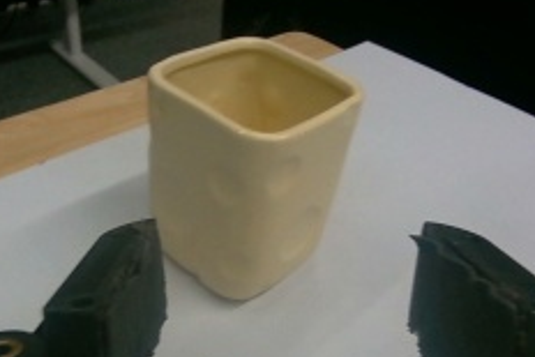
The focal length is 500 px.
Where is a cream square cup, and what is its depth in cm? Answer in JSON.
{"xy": [254, 109], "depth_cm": 28.3}
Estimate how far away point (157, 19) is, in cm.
214.5
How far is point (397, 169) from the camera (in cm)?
38.8
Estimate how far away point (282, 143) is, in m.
0.202
